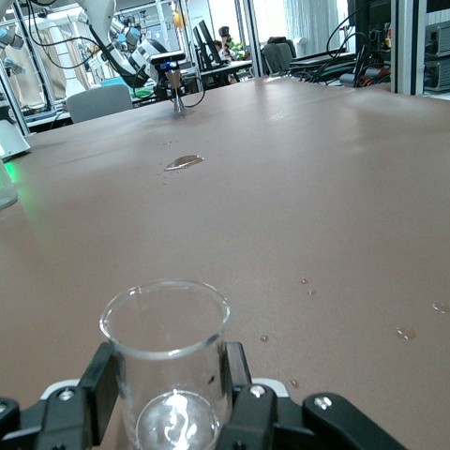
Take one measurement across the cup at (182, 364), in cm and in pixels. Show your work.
Actual span ≈ 4.0 cm
Edge pixels: (118, 365), (223, 364)
Apparent span = √((223 - 118)² + (365 - 364)²) = 105 px
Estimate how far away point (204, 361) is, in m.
0.134
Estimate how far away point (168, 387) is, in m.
0.136
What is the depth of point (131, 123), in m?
1.265
